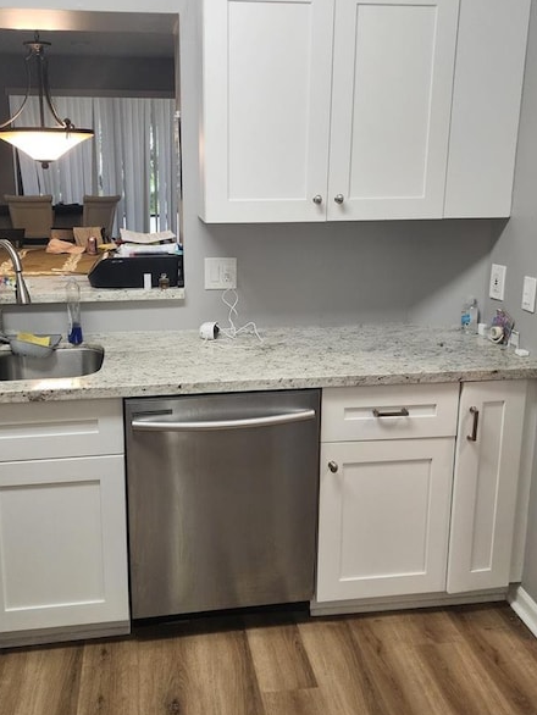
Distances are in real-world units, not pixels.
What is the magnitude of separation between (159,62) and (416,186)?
340 cm

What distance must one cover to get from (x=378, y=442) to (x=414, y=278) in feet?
2.64

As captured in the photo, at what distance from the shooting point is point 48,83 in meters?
4.68

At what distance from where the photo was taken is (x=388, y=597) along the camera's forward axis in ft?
7.32

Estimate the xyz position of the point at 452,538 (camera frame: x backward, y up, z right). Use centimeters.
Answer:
(-218, -60, 61)

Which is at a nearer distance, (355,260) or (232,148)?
(232,148)

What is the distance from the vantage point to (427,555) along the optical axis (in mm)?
2191

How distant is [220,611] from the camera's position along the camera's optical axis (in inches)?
84.8

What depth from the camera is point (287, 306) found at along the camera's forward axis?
8.18 feet

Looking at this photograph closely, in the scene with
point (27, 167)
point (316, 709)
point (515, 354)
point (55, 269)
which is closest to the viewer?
point (316, 709)

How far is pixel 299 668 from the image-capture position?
200 centimetres

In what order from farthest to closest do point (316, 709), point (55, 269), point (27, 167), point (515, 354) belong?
point (27, 167)
point (55, 269)
point (515, 354)
point (316, 709)

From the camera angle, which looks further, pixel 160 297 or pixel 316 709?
pixel 160 297

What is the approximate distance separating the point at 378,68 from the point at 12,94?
12.4 feet

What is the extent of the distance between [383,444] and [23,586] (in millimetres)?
1204

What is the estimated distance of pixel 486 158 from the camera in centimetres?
216

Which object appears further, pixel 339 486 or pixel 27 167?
pixel 27 167

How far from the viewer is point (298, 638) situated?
2.13 metres

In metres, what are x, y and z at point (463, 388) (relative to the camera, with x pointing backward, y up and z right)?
(-2.05, -0.10, 0.61)

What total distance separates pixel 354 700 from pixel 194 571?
588 millimetres

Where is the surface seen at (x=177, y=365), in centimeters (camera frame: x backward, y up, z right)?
(-202, -2, -29)

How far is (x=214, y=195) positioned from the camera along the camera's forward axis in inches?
78.9

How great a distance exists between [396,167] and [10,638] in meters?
1.97
